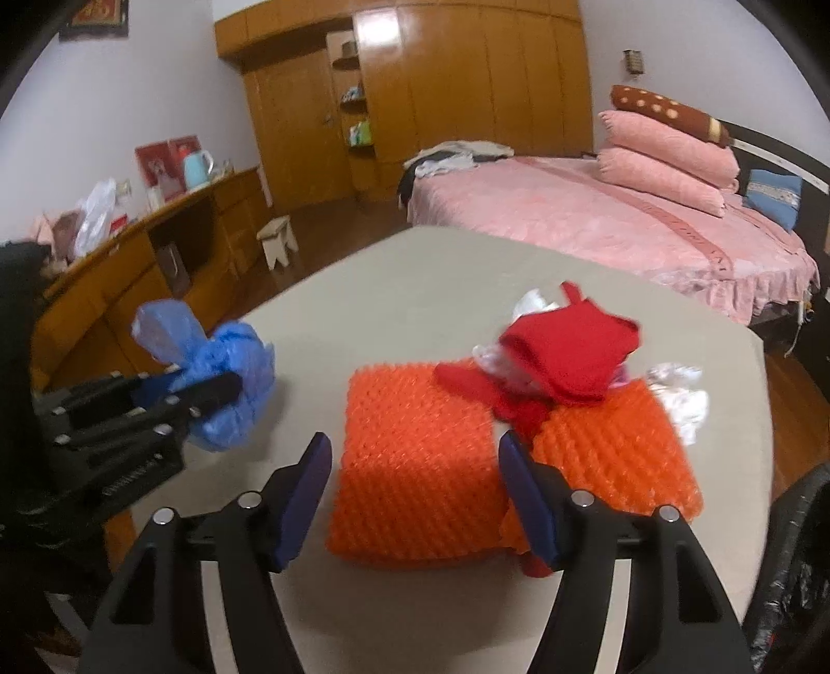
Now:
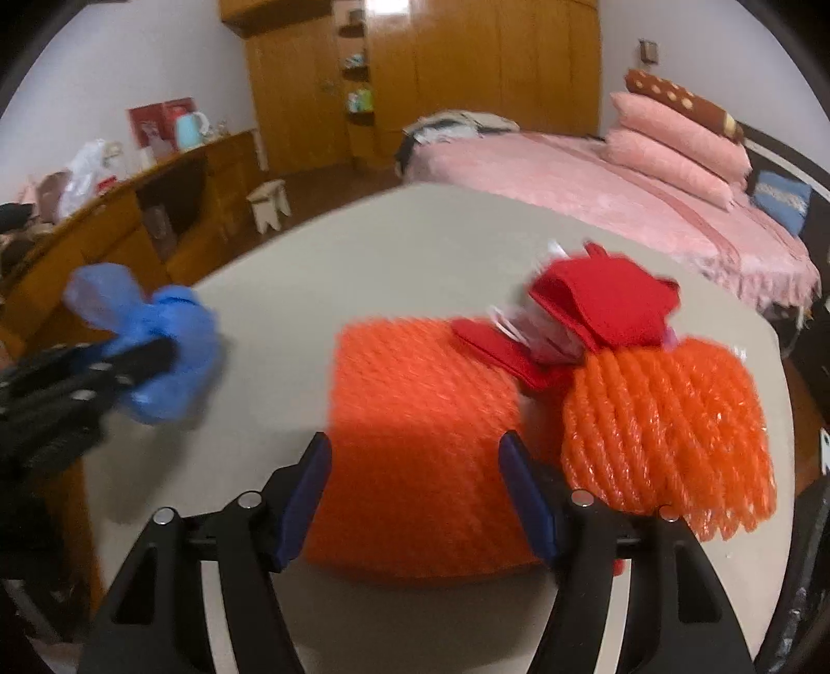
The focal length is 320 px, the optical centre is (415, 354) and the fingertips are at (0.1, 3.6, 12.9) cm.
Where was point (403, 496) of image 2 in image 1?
[401, 500]
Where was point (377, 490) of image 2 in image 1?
[379, 498]
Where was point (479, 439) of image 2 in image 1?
[460, 458]
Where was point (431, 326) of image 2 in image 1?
[424, 369]
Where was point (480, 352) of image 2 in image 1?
[462, 390]
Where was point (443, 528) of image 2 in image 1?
[430, 522]
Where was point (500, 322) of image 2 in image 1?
[481, 362]
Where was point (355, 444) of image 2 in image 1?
[363, 465]
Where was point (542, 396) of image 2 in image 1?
[514, 423]
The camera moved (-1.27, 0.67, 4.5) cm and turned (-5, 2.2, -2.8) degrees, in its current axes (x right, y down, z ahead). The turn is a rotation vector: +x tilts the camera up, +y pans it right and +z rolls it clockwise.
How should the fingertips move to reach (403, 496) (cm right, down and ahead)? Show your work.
Same point in image 1: (401, 500)
Lens distortion: too large to triangulate
Depth: about 12.1 cm
Right of the camera: about -0.5 cm
Down from the camera: about 5.8 cm
From the fingertips = (right, down, depth) - fingertips = (-0.5, 5.8, 12.1) - (0.1, 3.6, 12.9) = (-0.6, 2.2, -0.8) cm
Between the fingers? no
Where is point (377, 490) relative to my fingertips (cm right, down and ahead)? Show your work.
Same point in image 1: (379, 498)
Lens distortion: too large to triangulate
Depth: about 12.4 cm
Right of the camera: about -1.6 cm
Down from the camera: about 5.6 cm
From the fingertips = (right, down, depth) - fingertips = (-1.6, 5.6, 12.4) - (0.1, 3.6, 12.9) = (-1.7, 2.0, -0.5) cm
Between the fingers? no
